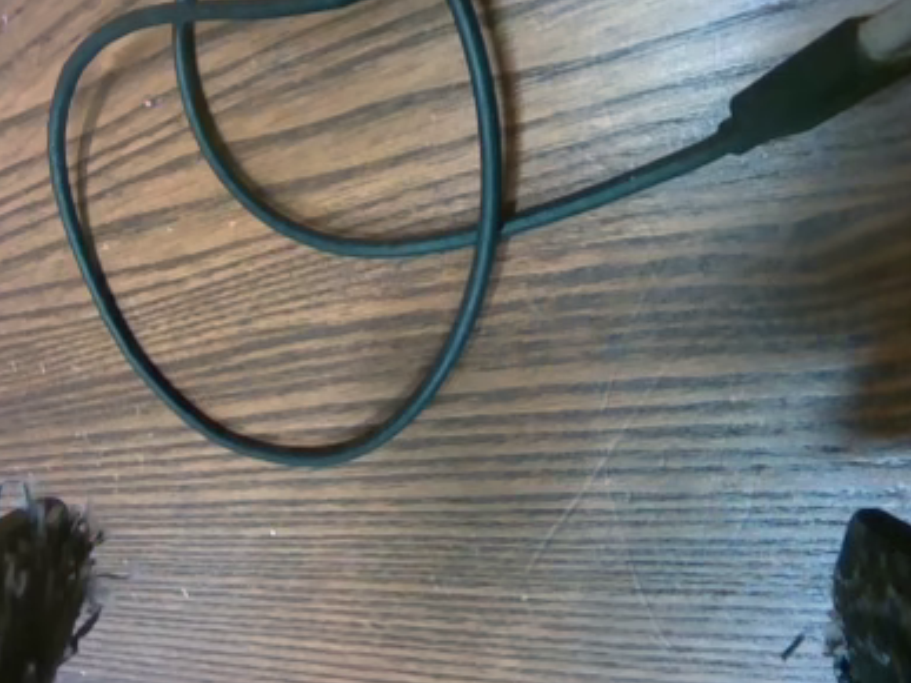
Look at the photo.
The approach-axis offset between the TCP and the plug located at (879,48) is 23mm.
The sideways and vertical offset from the gripper's axis to the plug located at (879,48) is 50mm right and 57mm up.
